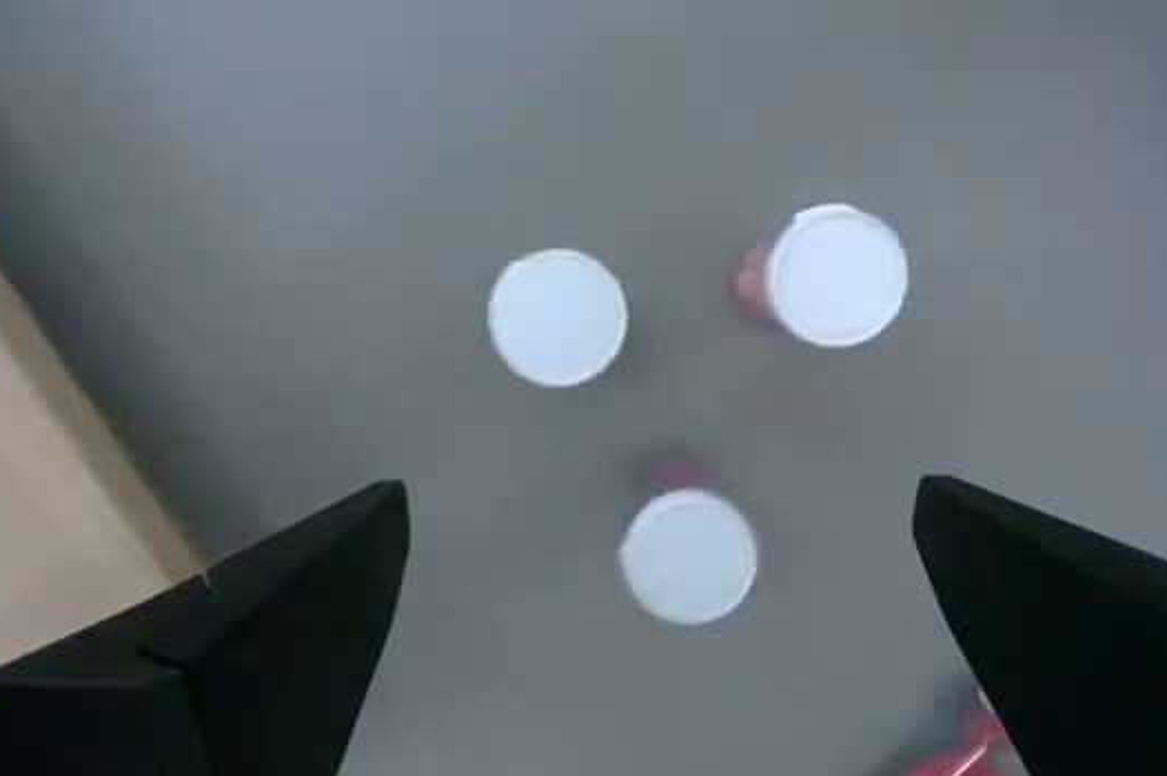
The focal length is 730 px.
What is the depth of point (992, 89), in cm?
18.9
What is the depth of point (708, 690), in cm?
21.6
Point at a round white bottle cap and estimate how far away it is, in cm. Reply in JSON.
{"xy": [839, 276], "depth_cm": 13.7}
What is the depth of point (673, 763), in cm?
21.9
